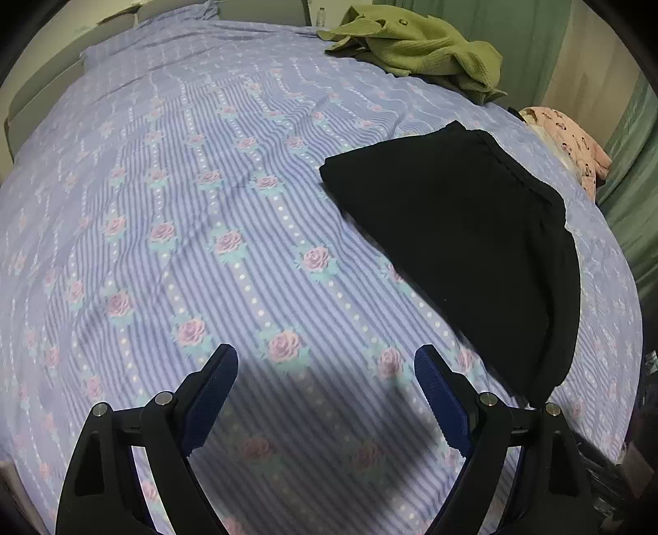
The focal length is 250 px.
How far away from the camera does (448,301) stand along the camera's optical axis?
0.159 metres

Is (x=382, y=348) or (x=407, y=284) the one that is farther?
(x=407, y=284)

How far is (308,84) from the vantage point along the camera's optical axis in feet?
1.049

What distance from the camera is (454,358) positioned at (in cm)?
15.8

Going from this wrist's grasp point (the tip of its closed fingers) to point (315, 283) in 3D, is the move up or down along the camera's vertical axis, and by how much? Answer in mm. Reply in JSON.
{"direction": "up", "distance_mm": 32}

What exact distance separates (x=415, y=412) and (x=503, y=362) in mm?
79

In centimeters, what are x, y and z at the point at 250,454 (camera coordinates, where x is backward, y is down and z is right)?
(-11.8, 10.2, -4.4)

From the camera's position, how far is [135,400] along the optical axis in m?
0.118

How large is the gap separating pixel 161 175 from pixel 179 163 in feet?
0.076

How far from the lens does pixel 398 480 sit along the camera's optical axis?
0.118m

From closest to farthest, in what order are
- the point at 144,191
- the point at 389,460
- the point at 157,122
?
1. the point at 389,460
2. the point at 144,191
3. the point at 157,122

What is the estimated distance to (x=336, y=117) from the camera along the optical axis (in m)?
0.273

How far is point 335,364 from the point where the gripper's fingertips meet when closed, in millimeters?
27

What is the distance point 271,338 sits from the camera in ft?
0.501

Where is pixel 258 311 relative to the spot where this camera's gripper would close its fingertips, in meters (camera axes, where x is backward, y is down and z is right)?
(-0.029, -0.014, -0.044)

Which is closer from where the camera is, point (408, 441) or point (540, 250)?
point (408, 441)

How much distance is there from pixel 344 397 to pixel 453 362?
0.082 m

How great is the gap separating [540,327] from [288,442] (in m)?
0.223

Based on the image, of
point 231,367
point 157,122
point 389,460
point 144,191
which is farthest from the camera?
point 157,122

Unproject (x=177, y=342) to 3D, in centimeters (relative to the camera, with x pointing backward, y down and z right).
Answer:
(-14.1, 4.1, -9.7)

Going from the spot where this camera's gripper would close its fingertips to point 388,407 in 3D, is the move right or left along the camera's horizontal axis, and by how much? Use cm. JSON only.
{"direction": "right", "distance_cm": 3.9}

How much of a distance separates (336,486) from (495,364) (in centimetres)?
13.9

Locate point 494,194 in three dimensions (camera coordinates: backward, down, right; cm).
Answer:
(-22.1, -9.2, 18.4)

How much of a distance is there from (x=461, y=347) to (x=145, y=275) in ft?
0.789

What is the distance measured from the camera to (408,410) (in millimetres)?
141

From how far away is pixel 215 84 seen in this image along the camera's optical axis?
0.306 metres

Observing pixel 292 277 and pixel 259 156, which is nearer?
pixel 292 277
